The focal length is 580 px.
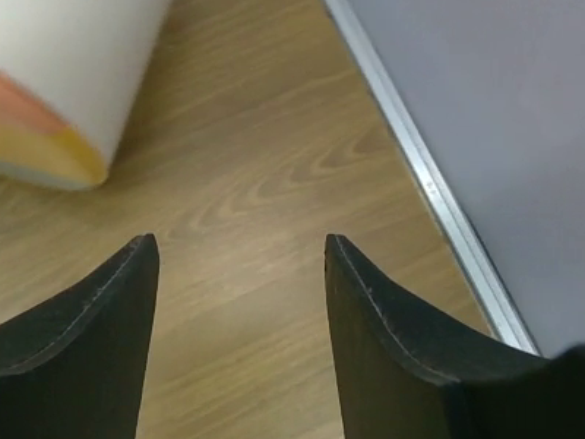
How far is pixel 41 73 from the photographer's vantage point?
7.91 inches

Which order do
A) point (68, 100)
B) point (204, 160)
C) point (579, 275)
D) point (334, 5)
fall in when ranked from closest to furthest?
point (68, 100), point (579, 275), point (204, 160), point (334, 5)

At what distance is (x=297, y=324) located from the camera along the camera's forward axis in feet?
1.29

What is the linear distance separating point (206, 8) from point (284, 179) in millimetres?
146

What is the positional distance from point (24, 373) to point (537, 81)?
0.32 m

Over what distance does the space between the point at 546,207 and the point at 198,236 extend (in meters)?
0.23

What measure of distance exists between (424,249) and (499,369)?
34.7 centimetres

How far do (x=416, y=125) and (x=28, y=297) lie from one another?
0.995 feet

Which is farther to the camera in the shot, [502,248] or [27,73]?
[502,248]

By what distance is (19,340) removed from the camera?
3.28 inches

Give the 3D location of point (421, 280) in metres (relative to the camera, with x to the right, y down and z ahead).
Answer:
(0.089, 0.041, 0.408)

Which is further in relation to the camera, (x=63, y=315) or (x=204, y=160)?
(x=204, y=160)

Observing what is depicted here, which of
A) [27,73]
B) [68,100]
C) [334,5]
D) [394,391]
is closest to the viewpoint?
[394,391]

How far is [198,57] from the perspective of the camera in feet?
1.37

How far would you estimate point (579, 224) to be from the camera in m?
0.35

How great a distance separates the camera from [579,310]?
38.2 cm

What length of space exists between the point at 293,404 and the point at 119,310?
0.30 metres

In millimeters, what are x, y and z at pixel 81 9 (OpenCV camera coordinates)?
(-83, -82, 214)

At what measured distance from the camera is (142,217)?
1.291 feet

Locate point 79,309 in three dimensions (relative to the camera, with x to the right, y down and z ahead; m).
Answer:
(-0.036, 0.015, 0.097)

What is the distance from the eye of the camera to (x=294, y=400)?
1.265 feet

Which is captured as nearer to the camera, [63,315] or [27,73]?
[63,315]

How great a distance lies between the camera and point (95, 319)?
9.5 cm
